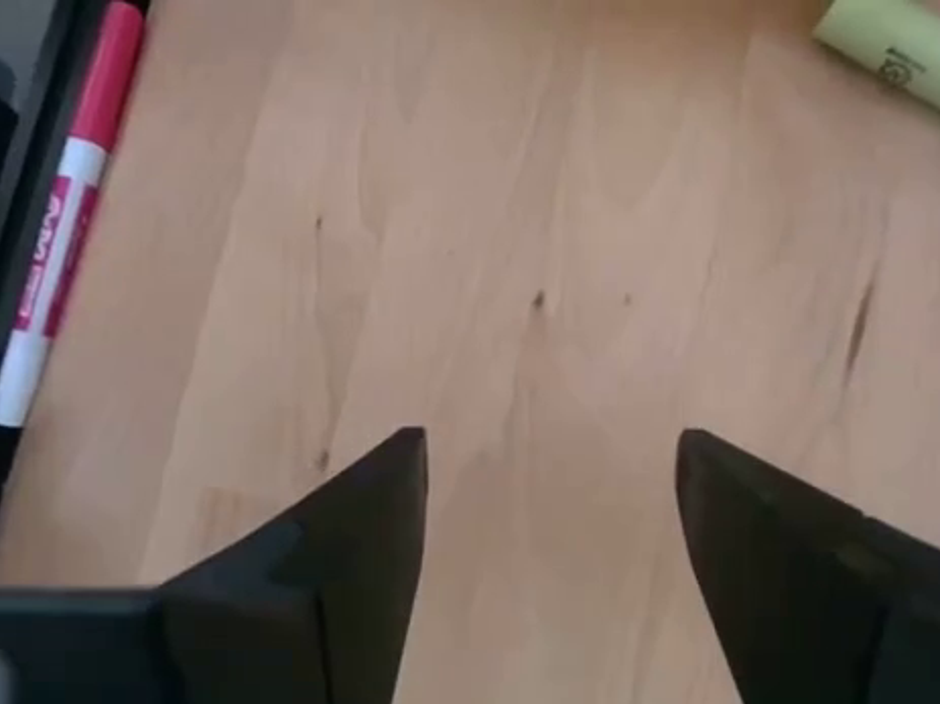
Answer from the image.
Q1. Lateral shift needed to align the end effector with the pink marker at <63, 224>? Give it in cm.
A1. My estimate is 14.0 centimetres left.

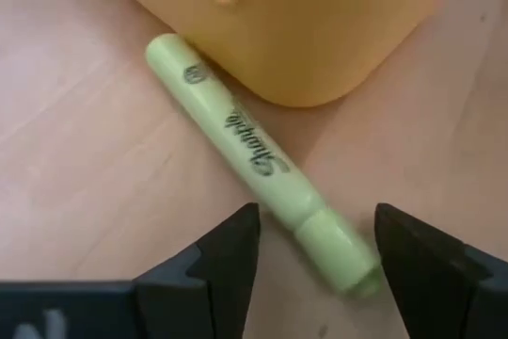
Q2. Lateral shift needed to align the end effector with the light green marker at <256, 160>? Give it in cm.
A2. My estimate is 2.0 centimetres left.

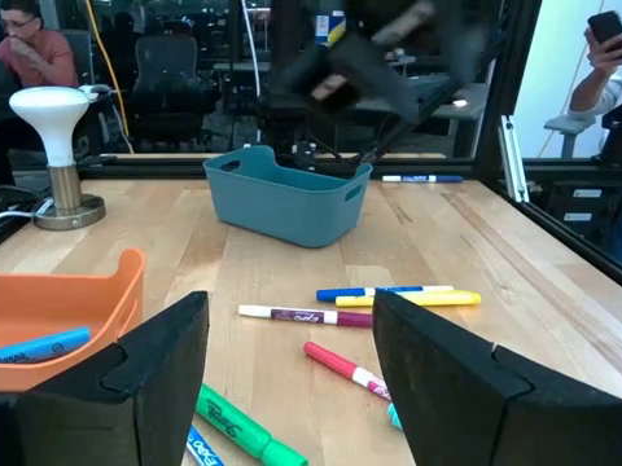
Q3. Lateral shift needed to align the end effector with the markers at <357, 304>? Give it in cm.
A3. My estimate is 8.5 centimetres right.

